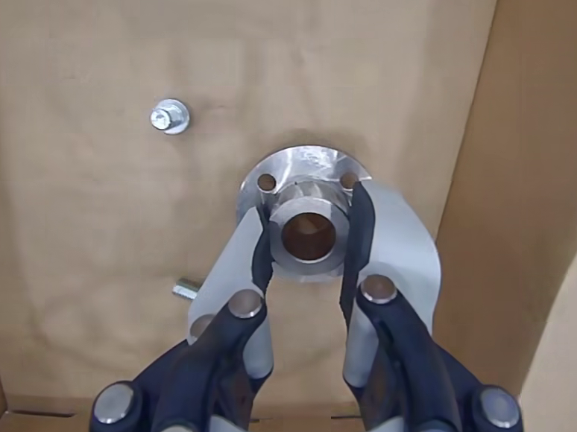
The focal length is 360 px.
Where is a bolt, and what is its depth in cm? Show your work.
Pixel: (169, 117)
Endpoints: (150, 116), (189, 116)
Apparent size = 189 − 150 = 39 px
Physical size ≈ 1.3 cm
Depth = focal length × physical size ÷ apparent size = 360 × 1.3 ÷ 39 = 12.0 cm
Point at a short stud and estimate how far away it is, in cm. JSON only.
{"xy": [184, 289], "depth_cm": 15.5}
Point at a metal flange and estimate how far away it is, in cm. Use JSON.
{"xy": [302, 164], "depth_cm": 13.8}
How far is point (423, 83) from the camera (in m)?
0.14
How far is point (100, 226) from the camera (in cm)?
14.5
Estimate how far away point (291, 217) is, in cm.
12.6
